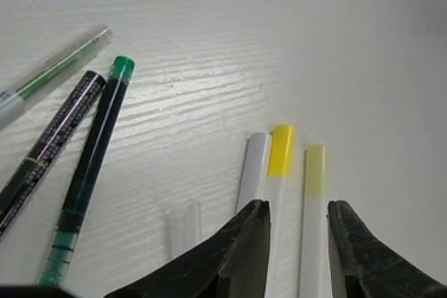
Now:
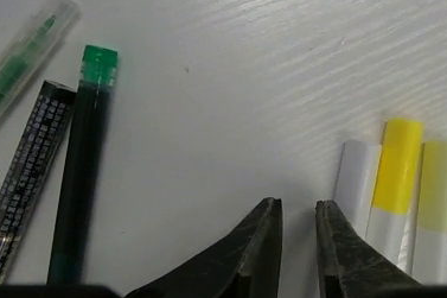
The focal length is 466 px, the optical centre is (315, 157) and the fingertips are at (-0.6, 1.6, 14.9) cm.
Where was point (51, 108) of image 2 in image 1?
[93, 86]
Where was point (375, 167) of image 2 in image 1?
[268, 150]
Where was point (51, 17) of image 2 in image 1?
[97, 37]
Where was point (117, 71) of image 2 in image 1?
[132, 73]
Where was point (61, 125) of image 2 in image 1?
[94, 97]
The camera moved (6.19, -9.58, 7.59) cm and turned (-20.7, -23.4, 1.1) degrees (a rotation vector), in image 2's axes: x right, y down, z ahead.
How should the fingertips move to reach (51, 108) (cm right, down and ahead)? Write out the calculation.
Match in image 1: (93, 86)
Lens distortion: small
Corrected for the turn = (93, 86) rotated by (20.7, 23.4, -1.1) degrees = (284, -86)
Shift in x = 284 - 51 = 233 px
Pixels from centre = 284 - 315 = -31 px
Depth = (focal length · move right - pixels from centre · move ahead) / shift = (466 · 6.19 - (-31) · 7.59) / 233 = (2884.54 - (-235.29)) / 233 = 3119.83 / 233 = 13.4 cm
Right of the camera = (x - centre x) · depth / focal length = (51 - 315) · 13.4 / 466 = -7.6 cm
Down from the camera = (y - centre y) · depth / focal length = (108 - 157) · 13.4 / 466 = -1.4 cm
From the fingertips = (right, down, depth) - fingertips = (-7.6, -1.4, 13.4) - (-0.6, 1.6, 14.9) = (-7.0, -3.0, -1.5) cm
Is that point where the fingertips would close? no
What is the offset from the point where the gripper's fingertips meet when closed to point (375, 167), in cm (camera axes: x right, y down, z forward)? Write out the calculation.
Match in image 1: (268, 150)
Lens distortion: small
Corrected for the turn = (268, 150) rotated by (20.7, 23.4, -1.1) degrees = (468, -35)
Shift in y = -35 - 167 = -202 px
Pixels from centre = -35 - 157 = -192 px
Depth = (focal length · move down - pixels from centre · move ahead) / shift = (466 · (-9.58) - (-192) · 7.59) / (-202) = (-4464.28 - (-1457.28)) / (-202) = -3007 / (-202) = 14.9 cm
Right of the camera = (x - centre x) · depth / focal length = (375 - 315) · 14.9 / 466 = 1.9 cm
Down from the camera = (y - centre y) · depth / focal length = (167 - 157) · 14.9 / 466 = 0.3 cm
From the fingertips = (right, down, depth) - fingertips = (1.9, 0.3, 14.9) - (-0.6, 1.6, 14.9) = (2.5, -1.3, 0.0) cm
Is that point where the fingertips would close? maybe
